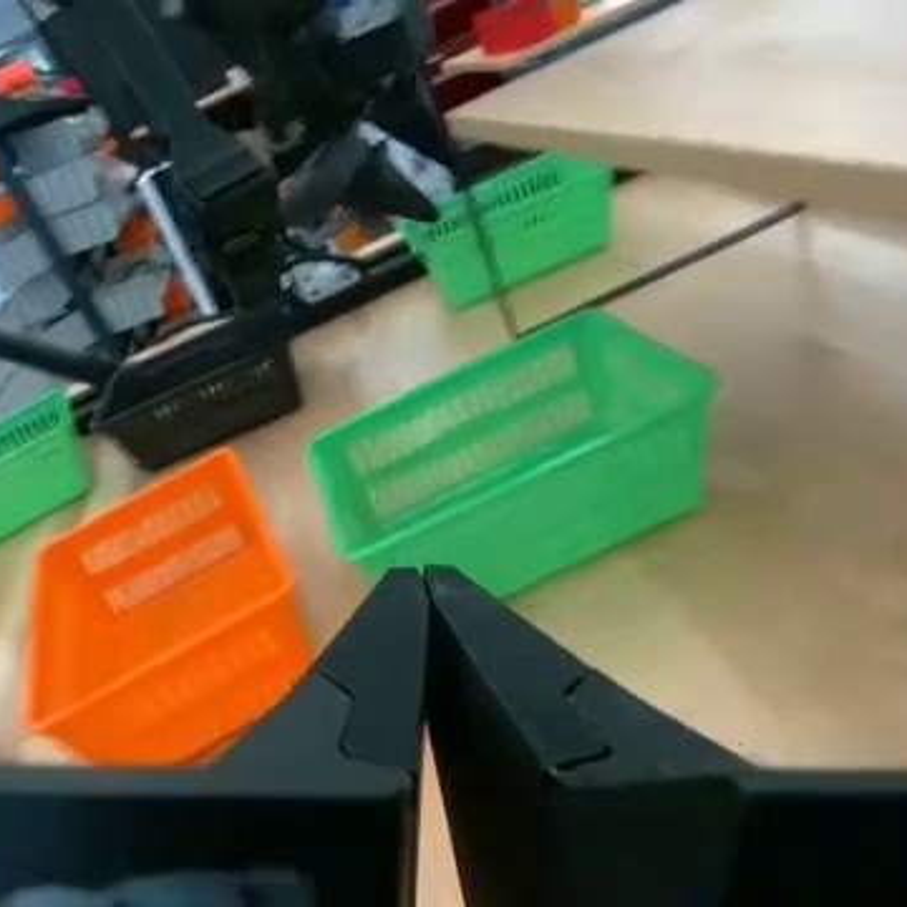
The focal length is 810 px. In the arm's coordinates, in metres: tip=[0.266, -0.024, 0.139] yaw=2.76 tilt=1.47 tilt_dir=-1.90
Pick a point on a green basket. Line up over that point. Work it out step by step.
Green basket: pixel (477, 507)
Spot straight below the gripper: below the picture
Offset right in the picture ~ 0.001 m
Offset up in the picture ~ 0.163 m
Picture right, in the arm's axes = (cos(yaw), sin(yaw)) = (cos(2.76), sin(2.76)) = (-0.928, 0.372)
Picture up, in the arm's axes = (-sin(yaw), cos(yaw)) = (-0.372, -0.928)
Move = offset right * picture right + offset up * picture up = 0.001 * (-0.928, 0.372) + 0.163 * (-0.372, -0.928) = (-0.062, -0.151) m
New position = tip + move = (0.266, -0.024) + (-0.062, -0.151) = (0.204, -0.175) m
Distance to move = sqrt((-0.062)**2 + (-0.151)**2) = 0.163 m
Lined up before moving (within 0.02 m)? 0.163 >= 0.02, so no
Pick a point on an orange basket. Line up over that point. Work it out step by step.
Orange basket: pixel (197, 593)
Spot straight below the gripper: below the picture
Offset right in the picture ~ -0.151 m
Offset up in the picture ~ 0.247 m
Picture right, in the arm's axes = (cos(yaw), sin(yaw)) = (cos(2.76), sin(2.76)) = (-0.928, 0.372)
Picture up, in the arm's axes = (-sin(yaw), cos(yaw)) = (-0.372, -0.928)
Move = offset right * picture right + offset up * picture up = -0.151 * (-0.928, 0.372) + 0.247 * (-0.372, -0.928) = (0.048, -0.285) m
New position = tip + move = (0.266, -0.024) + (0.048, -0.285) = (0.314, -0.309) m
Distance to move = sqrt(0.048**2 + (-0.285)**2) = 0.289 m
Lined up before moving (within 0.02 m)? 0.289 >= 0.02, so no
